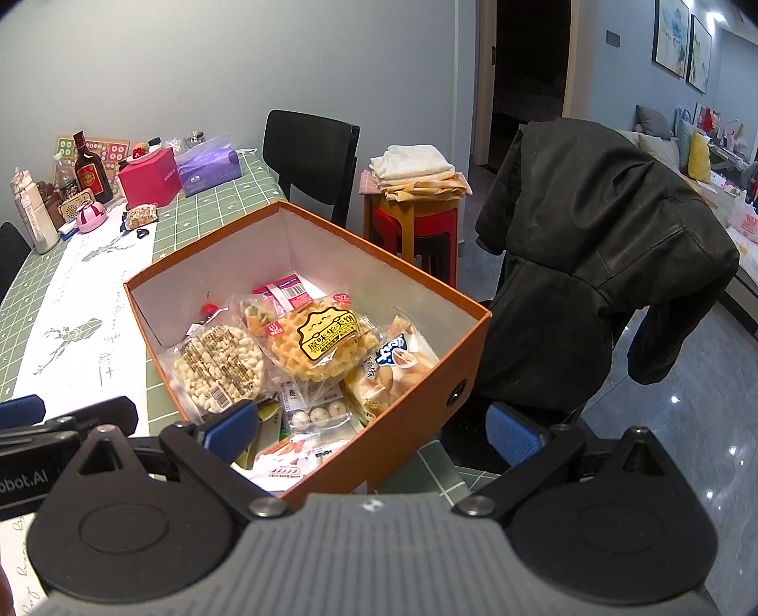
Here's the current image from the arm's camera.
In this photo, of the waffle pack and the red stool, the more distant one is the red stool.
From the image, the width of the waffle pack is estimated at 8.6 cm.
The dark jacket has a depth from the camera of 47.8 cm.
